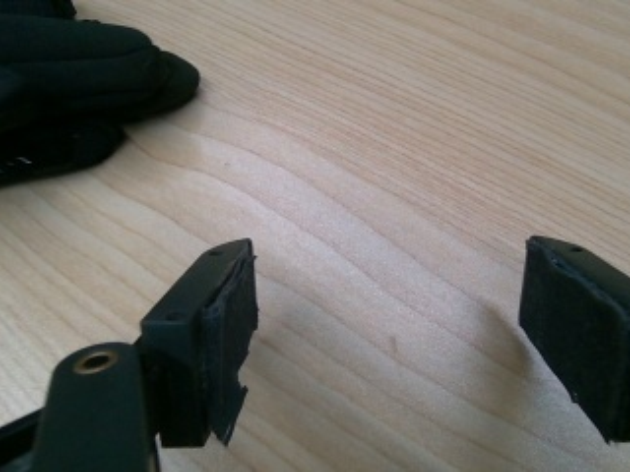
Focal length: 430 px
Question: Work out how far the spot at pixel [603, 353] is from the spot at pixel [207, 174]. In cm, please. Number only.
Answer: 11.3

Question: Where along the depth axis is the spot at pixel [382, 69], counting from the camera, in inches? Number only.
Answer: 6.1

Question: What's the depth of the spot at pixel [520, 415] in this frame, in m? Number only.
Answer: 0.096

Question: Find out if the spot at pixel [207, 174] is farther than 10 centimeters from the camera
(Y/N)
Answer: Y

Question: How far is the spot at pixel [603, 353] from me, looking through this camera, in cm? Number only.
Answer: 6.4

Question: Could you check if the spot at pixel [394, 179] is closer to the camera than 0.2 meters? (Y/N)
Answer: Y

